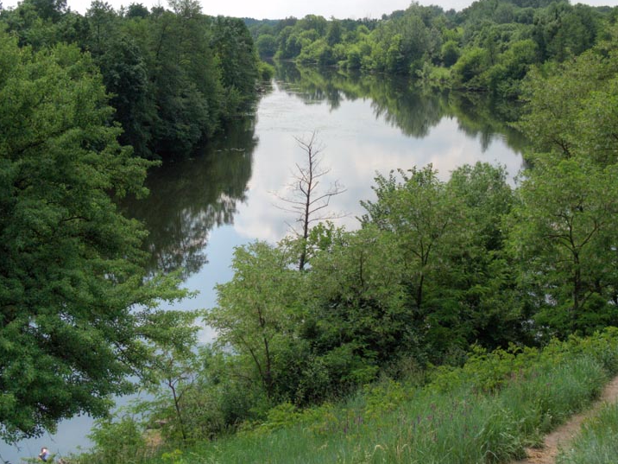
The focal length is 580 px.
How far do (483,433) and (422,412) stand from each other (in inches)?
40.9

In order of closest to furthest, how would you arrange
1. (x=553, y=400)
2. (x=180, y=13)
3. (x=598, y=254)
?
(x=553, y=400) → (x=598, y=254) → (x=180, y=13)

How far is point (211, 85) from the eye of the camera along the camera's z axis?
47761 mm

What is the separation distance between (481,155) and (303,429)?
120 feet

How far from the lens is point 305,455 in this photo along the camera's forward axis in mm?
6441

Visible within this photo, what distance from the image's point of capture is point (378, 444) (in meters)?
5.21

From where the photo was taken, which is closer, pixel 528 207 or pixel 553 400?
pixel 553 400

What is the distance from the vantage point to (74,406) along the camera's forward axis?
10.8 metres

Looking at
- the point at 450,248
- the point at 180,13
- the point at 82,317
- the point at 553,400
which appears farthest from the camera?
the point at 180,13

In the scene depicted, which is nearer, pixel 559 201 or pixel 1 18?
pixel 559 201

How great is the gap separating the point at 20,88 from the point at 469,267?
480 inches

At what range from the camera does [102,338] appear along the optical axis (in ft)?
37.1

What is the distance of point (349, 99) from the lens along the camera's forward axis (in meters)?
75.5

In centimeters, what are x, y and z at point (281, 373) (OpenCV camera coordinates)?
(-61, 327, 1362)

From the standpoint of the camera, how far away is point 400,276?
14.7m

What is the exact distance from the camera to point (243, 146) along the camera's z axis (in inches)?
1806

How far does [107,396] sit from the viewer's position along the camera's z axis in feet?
38.4

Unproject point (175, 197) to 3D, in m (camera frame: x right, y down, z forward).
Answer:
(-7.63, -2.00, 33.95)

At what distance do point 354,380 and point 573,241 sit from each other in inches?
246

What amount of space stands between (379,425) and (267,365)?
704 centimetres

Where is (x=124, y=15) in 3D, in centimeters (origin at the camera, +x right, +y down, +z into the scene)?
(-1854, -2190, 5941)

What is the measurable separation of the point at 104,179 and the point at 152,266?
38.3 feet
